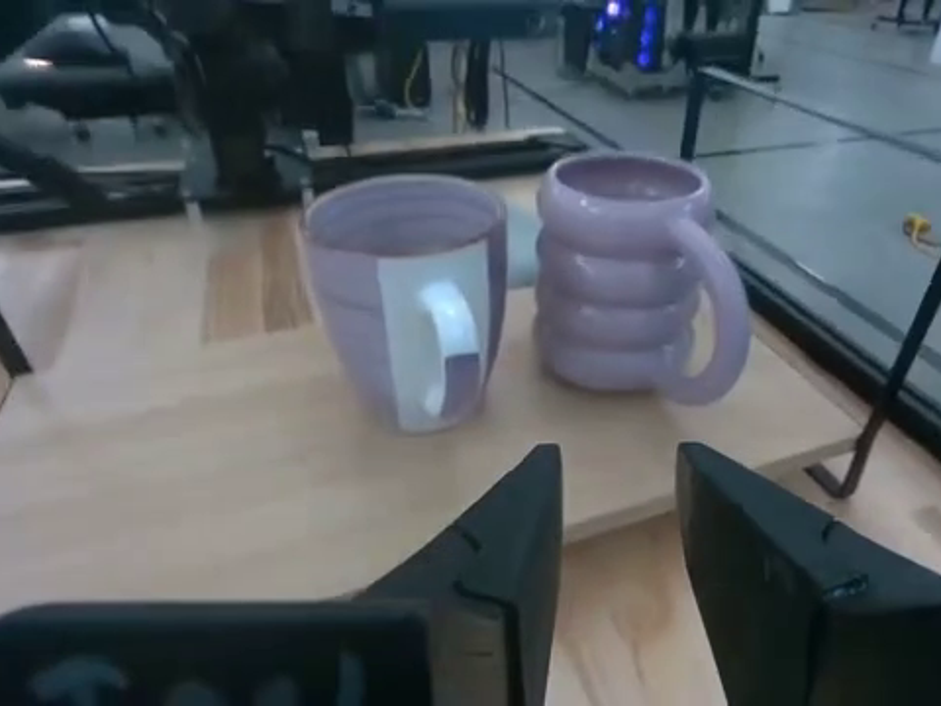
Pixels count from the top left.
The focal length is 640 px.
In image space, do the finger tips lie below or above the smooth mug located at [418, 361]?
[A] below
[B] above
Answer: [A] below
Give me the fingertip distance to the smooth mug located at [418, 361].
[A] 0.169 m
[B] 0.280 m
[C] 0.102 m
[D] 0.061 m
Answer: [A] 0.169 m
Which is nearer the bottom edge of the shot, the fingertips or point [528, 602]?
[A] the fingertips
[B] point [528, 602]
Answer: [B] point [528, 602]
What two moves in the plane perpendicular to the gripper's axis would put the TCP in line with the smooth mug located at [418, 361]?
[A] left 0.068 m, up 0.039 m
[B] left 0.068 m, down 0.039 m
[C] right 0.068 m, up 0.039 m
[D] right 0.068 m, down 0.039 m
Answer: [B] left 0.068 m, down 0.039 m
